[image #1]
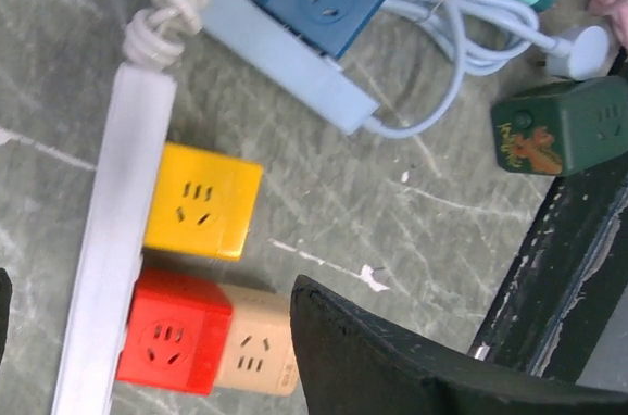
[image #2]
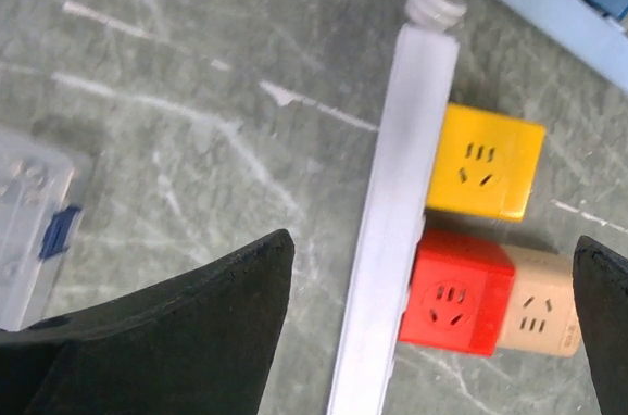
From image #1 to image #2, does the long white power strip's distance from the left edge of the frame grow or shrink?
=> Grow.
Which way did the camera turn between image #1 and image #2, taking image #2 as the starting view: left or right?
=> Right.
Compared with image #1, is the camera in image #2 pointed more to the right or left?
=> Left.
